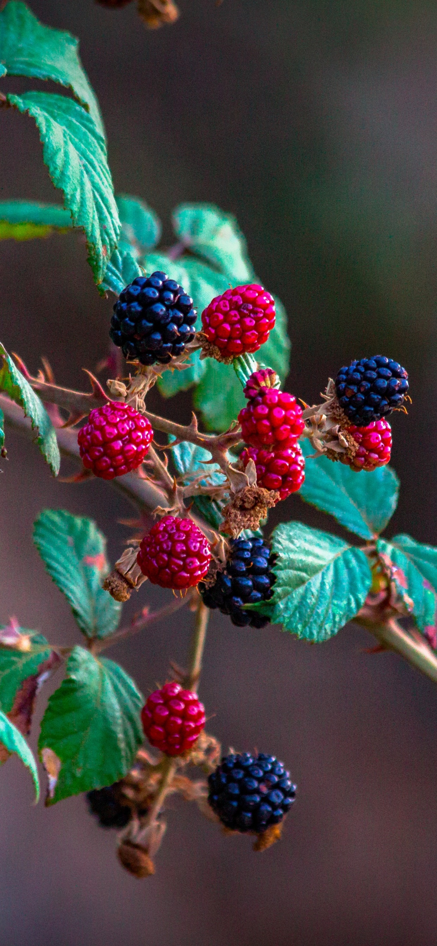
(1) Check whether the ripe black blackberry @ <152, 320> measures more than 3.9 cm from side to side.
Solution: no
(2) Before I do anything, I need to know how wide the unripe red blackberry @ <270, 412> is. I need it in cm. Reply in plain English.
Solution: The estimated width of the unripe red blackberry @ <270, 412> is 1.1 cm.
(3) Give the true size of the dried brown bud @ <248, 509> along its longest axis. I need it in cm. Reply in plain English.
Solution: Measured along its longest side, the dried brown bud @ <248, 509> is about 1.2 cm.
